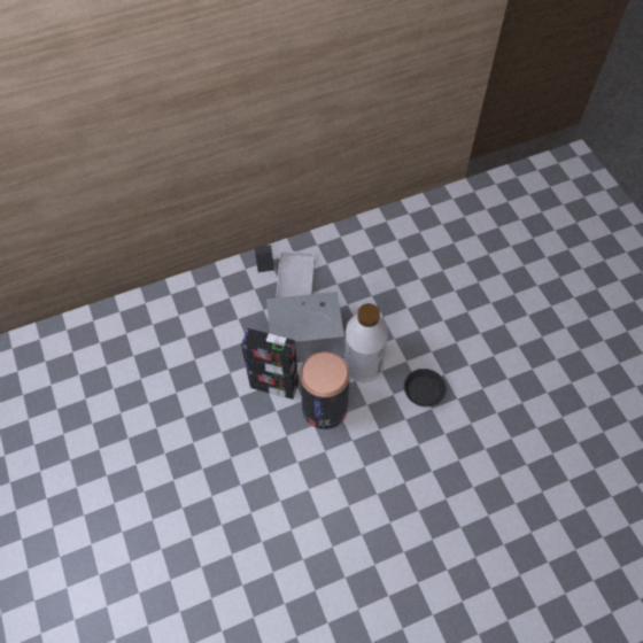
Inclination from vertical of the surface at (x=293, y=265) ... 90 degrees
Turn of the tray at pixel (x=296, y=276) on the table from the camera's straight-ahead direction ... 4 degrees
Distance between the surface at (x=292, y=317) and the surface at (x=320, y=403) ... 158 mm
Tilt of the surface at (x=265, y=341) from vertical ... 90 degrees
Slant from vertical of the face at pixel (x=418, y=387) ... 90 degrees
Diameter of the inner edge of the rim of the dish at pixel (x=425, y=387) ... 59 mm
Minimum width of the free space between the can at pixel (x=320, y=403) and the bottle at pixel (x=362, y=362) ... 31 mm
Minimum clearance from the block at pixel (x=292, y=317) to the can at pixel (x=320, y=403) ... 48 mm
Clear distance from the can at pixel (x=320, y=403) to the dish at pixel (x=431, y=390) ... 85 mm
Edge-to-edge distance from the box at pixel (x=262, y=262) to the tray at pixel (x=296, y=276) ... 8 mm
